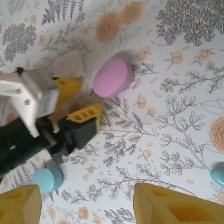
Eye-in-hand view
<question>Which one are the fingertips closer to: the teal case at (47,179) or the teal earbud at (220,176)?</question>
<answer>Should be the teal earbud.</answer>
